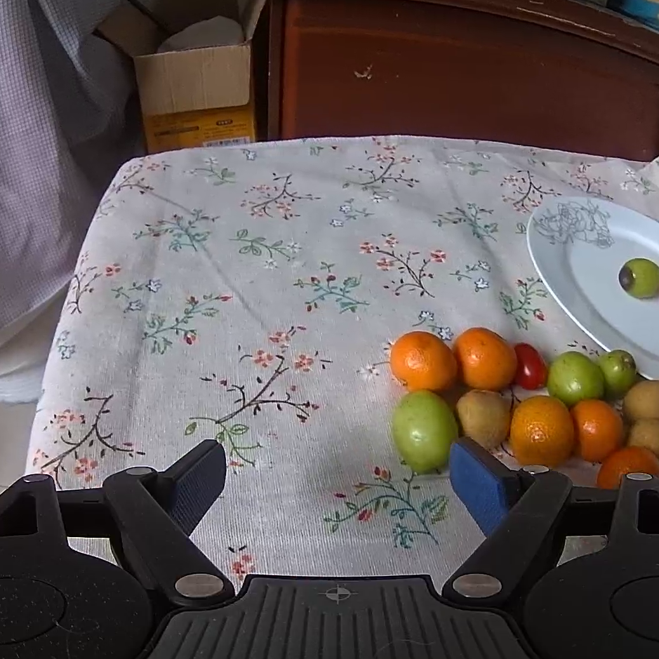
Prompt: open gripper how much for the large green fruit @ 425,428 (inches)? Leave out the unit.
Response: 1.1

Prompt: the large green fruit @ 425,428 vs the cardboard box @ 195,96, which is further away
Response: cardboard box

